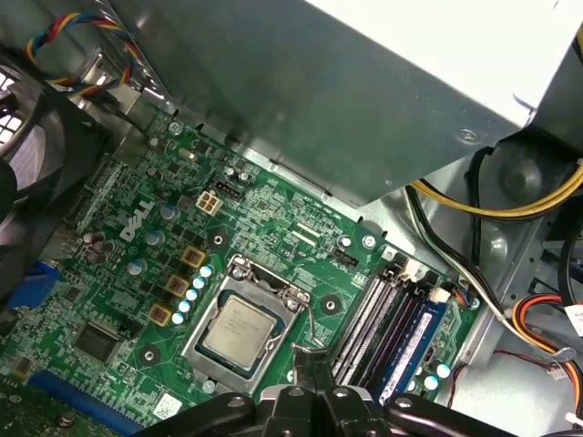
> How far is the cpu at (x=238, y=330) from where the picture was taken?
20.1 cm
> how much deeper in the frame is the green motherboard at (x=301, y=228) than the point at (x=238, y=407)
12.0 cm
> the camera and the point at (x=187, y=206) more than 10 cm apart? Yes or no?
Yes
